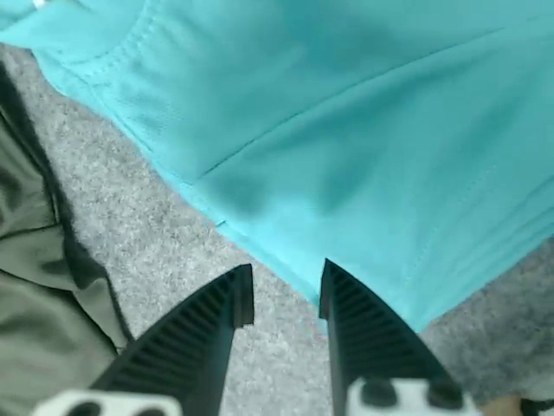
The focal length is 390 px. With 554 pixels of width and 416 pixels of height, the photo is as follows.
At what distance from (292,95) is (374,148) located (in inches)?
1.44

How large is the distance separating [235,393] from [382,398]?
0.431 feet

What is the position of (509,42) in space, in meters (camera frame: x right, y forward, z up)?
(0.079, 0.133, 0.057)

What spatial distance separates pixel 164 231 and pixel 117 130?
0.044m

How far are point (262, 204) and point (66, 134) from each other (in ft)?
0.270

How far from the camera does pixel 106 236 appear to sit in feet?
0.550

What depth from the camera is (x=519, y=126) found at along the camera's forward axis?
14.1 cm

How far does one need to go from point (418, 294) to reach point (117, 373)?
0.367ft

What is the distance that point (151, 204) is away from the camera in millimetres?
161

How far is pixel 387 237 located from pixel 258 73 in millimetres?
78

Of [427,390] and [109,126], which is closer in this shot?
[427,390]

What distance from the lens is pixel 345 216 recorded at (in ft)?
0.491

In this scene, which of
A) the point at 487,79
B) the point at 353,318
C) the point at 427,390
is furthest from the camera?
the point at 487,79

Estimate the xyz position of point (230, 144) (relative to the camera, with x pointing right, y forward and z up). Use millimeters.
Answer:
(-18, 151, 25)

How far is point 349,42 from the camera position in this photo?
13.8 centimetres

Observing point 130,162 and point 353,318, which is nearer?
point 353,318

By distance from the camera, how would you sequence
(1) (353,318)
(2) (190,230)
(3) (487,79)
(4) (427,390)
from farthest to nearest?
(2) (190,230) > (3) (487,79) > (1) (353,318) > (4) (427,390)

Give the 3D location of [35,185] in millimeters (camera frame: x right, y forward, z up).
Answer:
(-93, 152, 9)

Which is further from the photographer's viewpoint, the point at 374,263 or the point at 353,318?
the point at 374,263

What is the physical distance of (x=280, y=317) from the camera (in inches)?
6.76

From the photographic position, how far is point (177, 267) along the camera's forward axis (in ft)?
0.555

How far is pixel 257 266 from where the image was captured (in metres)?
0.166

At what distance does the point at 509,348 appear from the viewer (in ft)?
0.532
